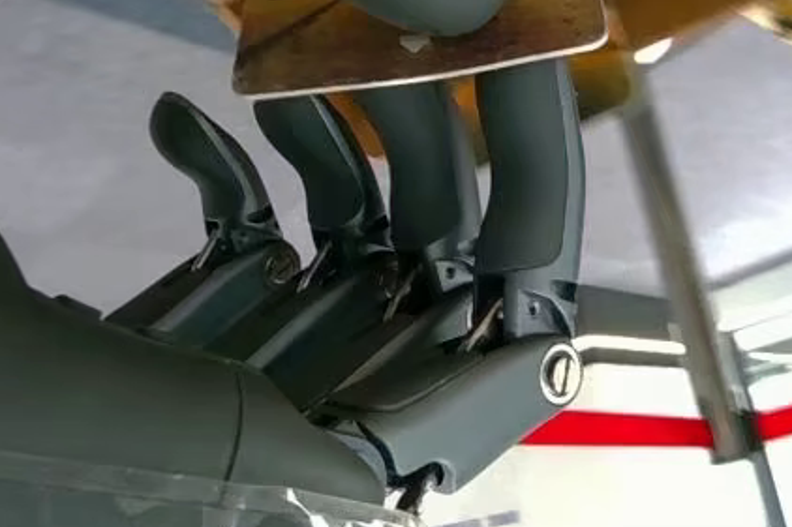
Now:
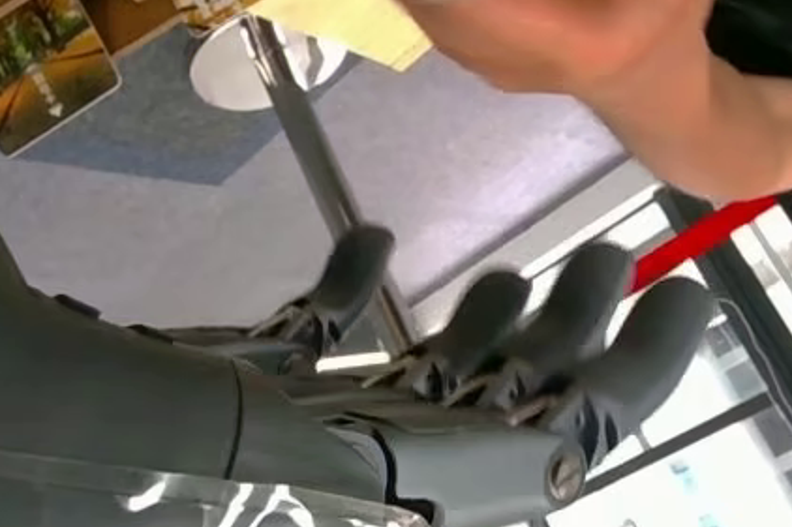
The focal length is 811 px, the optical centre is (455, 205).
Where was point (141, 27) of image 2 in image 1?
[682, 13]
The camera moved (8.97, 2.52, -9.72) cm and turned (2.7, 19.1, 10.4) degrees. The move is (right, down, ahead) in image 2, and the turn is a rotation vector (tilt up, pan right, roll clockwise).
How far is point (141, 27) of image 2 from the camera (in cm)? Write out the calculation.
Match in image 1: (682, 13)
Lens distortion: small
Without the rotation = (682, 13) rotated by (-2.7, -19.1, -10.4) degrees = (373, 46)
Shift in x = 373 − 141 = 232 px
Pixels from centre = 373 − 455 = -82 px
Depth = (focal length × move right − pixels from centre × move ahead) / shift = (811 × 8.97 − (-82) × (-9.72)) / 232 = (7274.67 − 797.04) / 232 = 6477.63 / 232 = 27.9 cm
